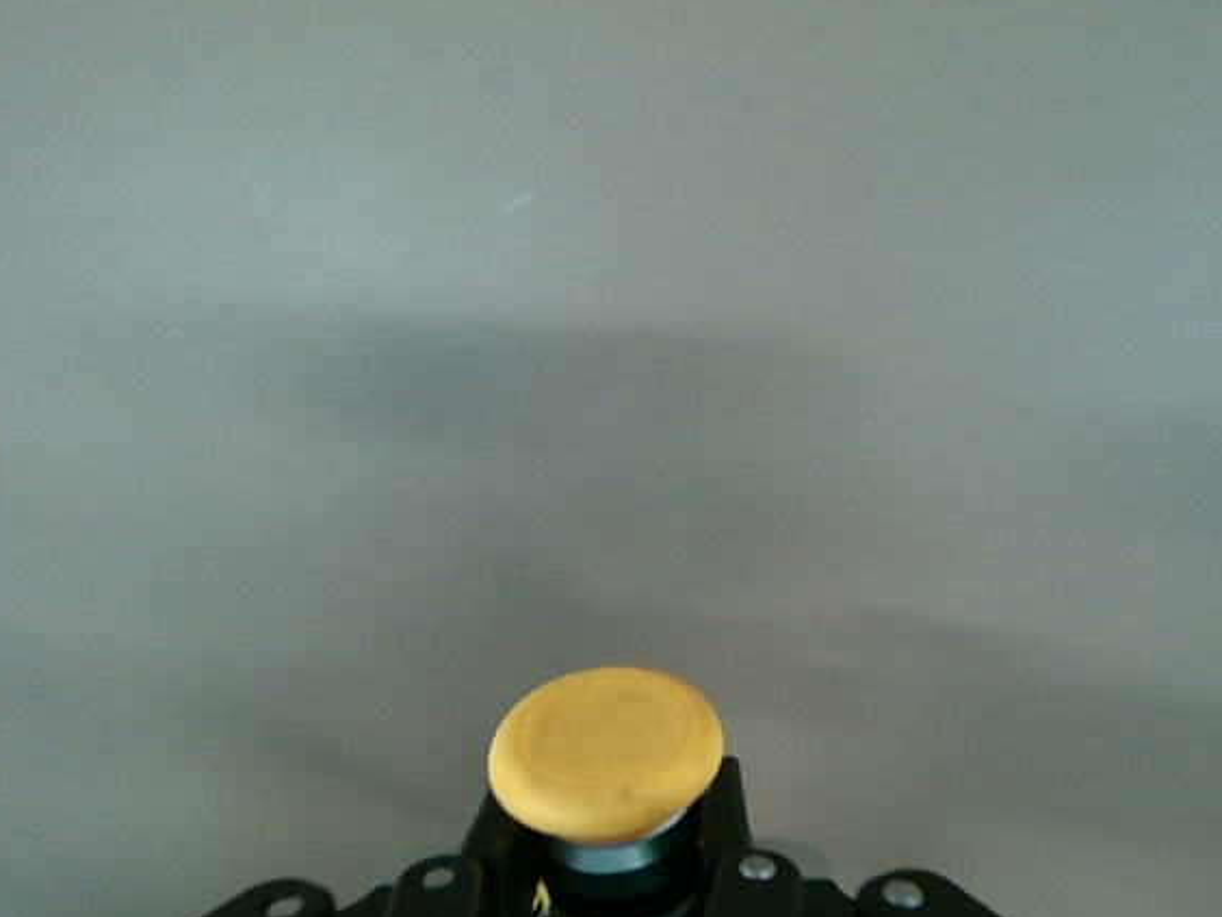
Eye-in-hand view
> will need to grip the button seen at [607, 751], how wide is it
Roughly 4.0cm
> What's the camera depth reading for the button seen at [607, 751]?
Roughly 14.1cm
